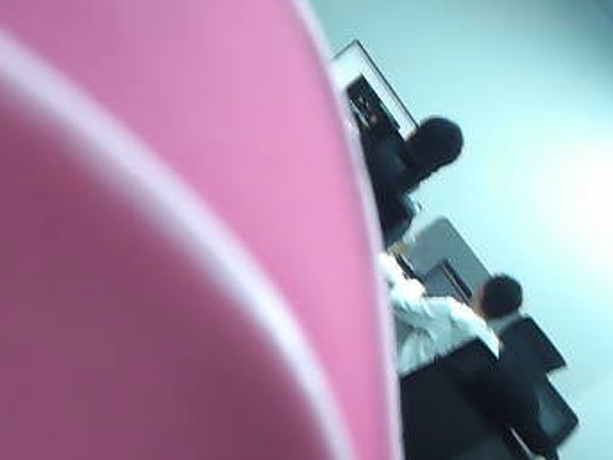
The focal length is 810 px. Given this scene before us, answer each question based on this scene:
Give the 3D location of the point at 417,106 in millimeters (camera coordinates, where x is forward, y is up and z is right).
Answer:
(3484, 531, 477)

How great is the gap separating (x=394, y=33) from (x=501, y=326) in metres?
1.337

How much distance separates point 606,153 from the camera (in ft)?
11.399

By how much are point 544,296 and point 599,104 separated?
0.869 m

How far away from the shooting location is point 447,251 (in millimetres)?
3604

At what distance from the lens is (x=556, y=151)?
348.1 centimetres

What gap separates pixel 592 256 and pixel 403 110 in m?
1.082

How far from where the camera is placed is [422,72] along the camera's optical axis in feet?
11.358

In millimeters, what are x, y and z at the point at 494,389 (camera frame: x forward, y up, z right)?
(1945, -385, 454)

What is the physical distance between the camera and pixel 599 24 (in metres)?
3.439

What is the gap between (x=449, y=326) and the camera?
275.6cm

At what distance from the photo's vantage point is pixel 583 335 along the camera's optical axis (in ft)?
11.869

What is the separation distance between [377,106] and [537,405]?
172.0 cm

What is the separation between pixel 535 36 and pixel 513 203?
71.4 cm

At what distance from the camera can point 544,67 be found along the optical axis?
345.0 cm

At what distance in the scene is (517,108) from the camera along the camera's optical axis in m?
3.465

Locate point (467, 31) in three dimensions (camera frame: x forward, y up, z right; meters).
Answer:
(3.444, 0.844, 0.684)
